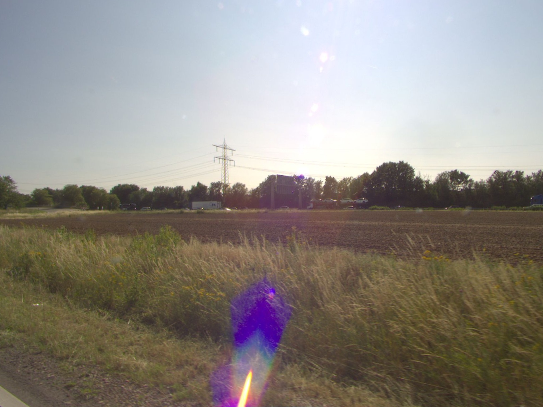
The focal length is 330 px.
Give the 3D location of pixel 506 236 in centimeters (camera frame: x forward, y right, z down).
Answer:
(1321, 960, 131)

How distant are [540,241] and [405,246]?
17.1 ft

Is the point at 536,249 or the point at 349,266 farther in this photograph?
the point at 536,249

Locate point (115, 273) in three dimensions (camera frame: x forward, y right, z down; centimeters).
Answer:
(681, -314, 137)

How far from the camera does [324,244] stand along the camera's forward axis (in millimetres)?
11367

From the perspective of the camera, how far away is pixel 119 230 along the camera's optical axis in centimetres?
1916

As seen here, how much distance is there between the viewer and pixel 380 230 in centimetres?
1654

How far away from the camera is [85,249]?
27.0 feet

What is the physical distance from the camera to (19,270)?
802 cm

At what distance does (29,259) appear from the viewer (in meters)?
8.42

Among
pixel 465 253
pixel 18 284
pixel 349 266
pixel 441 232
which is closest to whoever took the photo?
pixel 349 266

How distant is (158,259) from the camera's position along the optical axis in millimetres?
7187

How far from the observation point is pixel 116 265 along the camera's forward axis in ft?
24.8

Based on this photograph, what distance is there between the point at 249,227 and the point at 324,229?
4434mm

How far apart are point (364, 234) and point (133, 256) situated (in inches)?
382

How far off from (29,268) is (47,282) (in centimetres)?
113

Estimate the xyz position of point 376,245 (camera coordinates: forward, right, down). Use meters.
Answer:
(10.86, 3.47, 1.33)

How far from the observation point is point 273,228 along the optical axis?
59.7 feet

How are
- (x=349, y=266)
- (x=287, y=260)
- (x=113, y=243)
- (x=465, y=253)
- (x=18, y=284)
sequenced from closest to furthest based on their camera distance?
1. (x=349, y=266)
2. (x=287, y=260)
3. (x=18, y=284)
4. (x=465, y=253)
5. (x=113, y=243)

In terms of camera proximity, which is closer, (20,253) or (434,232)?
(20,253)

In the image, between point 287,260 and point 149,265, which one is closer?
point 287,260

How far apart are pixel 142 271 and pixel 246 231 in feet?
30.5

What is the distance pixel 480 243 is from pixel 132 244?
1095 cm
